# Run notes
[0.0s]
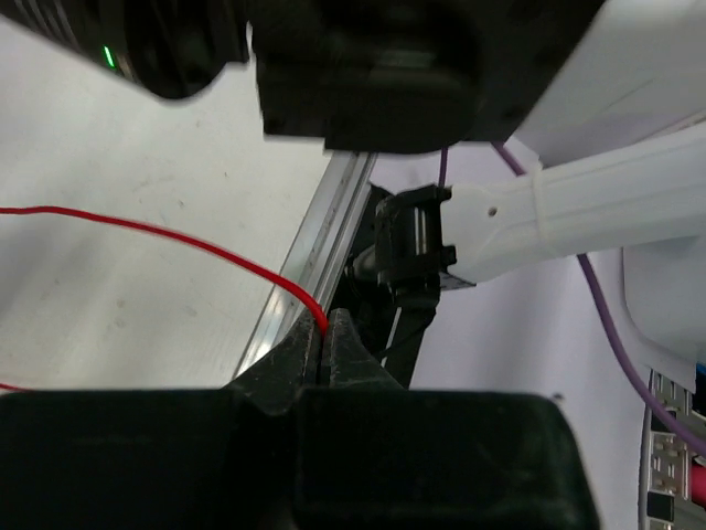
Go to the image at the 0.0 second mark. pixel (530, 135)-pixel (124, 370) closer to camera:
pixel (124, 370)
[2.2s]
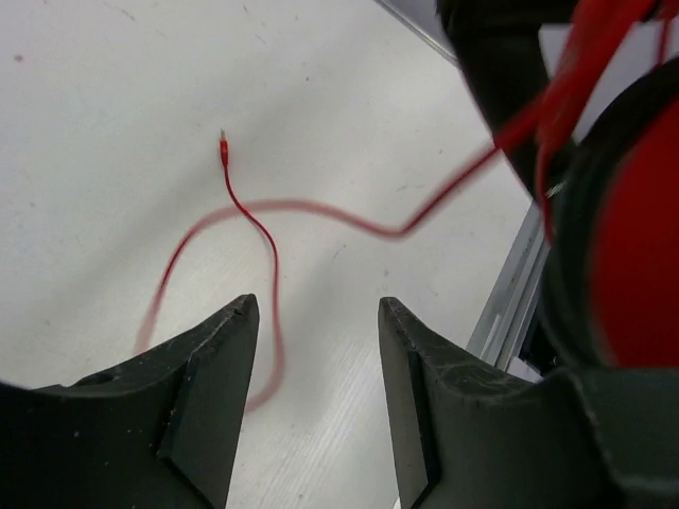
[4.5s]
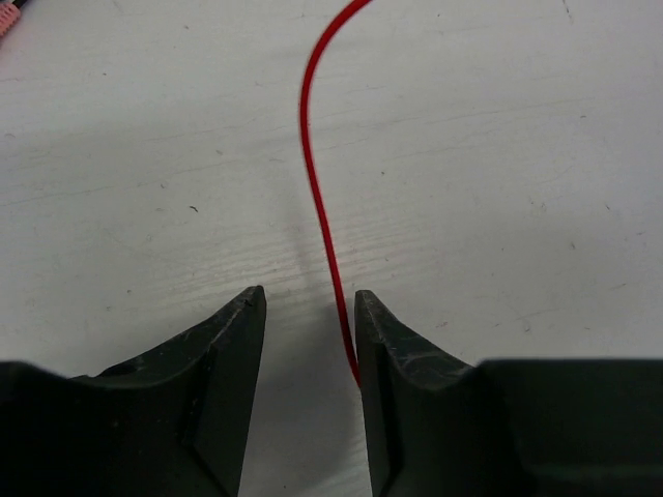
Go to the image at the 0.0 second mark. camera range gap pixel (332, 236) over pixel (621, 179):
21.3 cm
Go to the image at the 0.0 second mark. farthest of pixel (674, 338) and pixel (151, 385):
pixel (674, 338)
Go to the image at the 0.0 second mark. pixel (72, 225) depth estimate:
34.4 cm
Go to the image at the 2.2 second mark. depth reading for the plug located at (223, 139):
39.8 cm
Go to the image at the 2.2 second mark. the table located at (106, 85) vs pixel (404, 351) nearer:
pixel (404, 351)
